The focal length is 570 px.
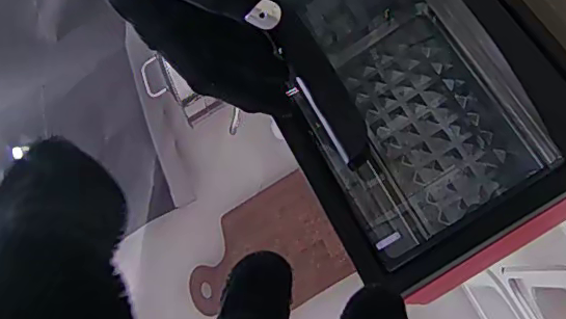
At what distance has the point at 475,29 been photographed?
1.145 ft

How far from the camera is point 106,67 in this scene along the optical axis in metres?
0.929

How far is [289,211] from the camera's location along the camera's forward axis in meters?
0.702

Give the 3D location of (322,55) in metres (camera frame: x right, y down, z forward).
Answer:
(0.025, -0.065, 0.352)

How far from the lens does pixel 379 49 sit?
1.229 ft

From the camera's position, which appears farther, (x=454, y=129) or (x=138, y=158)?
(x=138, y=158)

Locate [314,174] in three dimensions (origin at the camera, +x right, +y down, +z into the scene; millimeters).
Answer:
(20, 9, 354)

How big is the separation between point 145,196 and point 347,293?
0.319m

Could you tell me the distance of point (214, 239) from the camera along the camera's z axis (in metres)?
0.741

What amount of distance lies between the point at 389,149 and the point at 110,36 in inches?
27.95

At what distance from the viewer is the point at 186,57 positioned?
1.014 ft

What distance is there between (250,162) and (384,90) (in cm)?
39.7

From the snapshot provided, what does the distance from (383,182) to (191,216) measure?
0.460 m

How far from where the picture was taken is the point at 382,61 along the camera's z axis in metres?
0.372

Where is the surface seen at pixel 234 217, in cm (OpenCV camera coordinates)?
(-5.8, 7.2, 73.5)

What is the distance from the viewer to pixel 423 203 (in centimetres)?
33.3

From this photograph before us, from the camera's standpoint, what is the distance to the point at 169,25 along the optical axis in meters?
0.294

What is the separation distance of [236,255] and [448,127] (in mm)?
434

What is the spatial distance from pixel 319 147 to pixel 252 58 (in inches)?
2.86

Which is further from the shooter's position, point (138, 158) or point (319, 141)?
point (138, 158)
